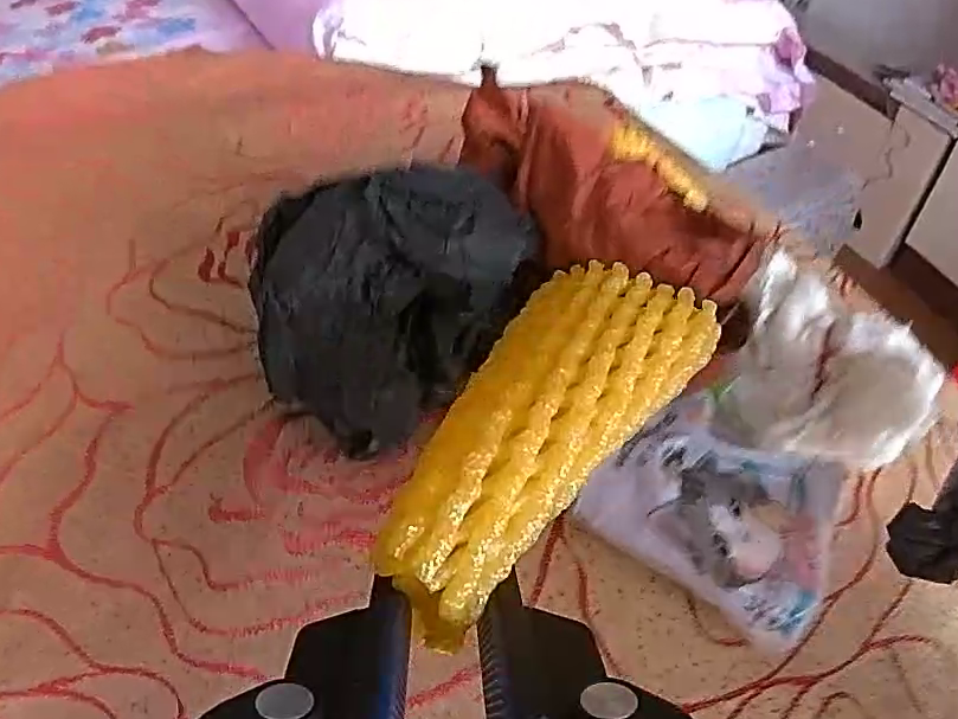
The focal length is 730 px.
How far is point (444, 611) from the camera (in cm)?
9.7
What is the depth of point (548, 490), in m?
0.108
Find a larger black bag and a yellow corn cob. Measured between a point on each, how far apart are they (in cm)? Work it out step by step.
Larger black bag: at (379, 276), depth ≈ 17.3 cm
Yellow corn cob: at (603, 346), depth ≈ 12.3 cm
Offset in the image plane ≈ 4.6 cm
Depth offset = 17.3 − 12.3 = 5.0 cm
Distance = √(offset in the image plane² + depth offset²) = √(4.6² + 5.0²) = 6.8 cm
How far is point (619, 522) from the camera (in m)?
0.175
